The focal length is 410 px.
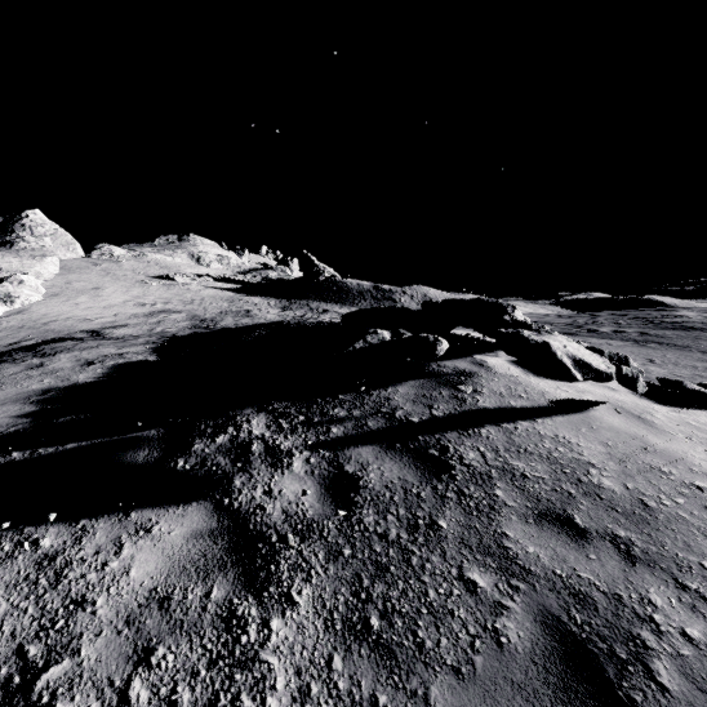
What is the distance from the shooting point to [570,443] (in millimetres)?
4827

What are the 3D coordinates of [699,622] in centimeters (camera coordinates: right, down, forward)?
(230, 180, 281)

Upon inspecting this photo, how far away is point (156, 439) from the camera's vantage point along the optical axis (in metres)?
4.50

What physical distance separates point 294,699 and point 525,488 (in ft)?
9.11

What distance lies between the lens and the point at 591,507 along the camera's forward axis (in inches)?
151

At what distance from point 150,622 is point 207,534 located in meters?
0.80

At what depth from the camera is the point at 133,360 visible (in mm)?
9415

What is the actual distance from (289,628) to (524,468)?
285 centimetres

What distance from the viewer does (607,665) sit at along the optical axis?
100 inches

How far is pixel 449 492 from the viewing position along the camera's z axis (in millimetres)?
4051

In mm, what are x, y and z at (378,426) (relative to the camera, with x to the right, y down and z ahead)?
(310, 935, 5236)

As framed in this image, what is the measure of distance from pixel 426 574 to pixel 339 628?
787 millimetres

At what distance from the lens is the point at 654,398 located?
22.2 feet

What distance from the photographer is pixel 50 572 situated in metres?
2.80

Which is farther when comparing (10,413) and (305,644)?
(10,413)

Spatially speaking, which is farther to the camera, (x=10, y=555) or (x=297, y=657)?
(x=10, y=555)

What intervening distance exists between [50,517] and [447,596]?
276cm

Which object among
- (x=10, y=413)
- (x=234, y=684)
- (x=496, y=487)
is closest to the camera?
(x=234, y=684)

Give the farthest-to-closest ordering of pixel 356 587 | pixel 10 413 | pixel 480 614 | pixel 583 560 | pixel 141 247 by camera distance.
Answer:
pixel 141 247 → pixel 10 413 → pixel 583 560 → pixel 356 587 → pixel 480 614

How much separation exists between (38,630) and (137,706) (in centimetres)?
85

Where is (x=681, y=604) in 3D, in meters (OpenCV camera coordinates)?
(2.28, 1.75, 2.93)

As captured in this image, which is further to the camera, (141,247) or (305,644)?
(141,247)

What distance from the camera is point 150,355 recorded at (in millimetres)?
10278
